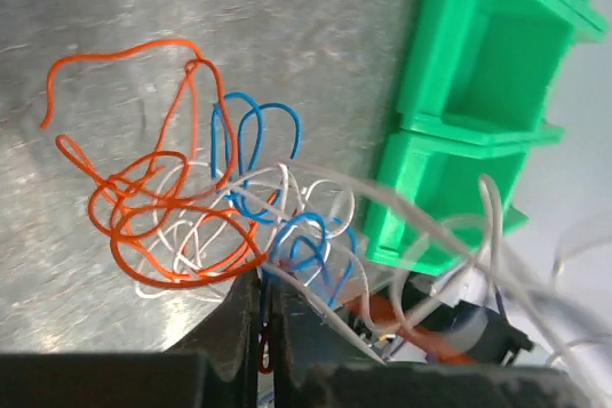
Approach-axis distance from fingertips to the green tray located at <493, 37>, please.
35.6 centimetres
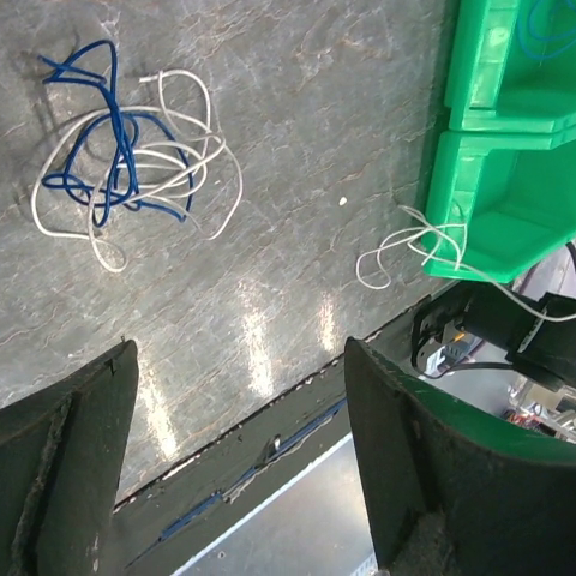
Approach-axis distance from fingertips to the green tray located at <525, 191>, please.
29.5 centimetres
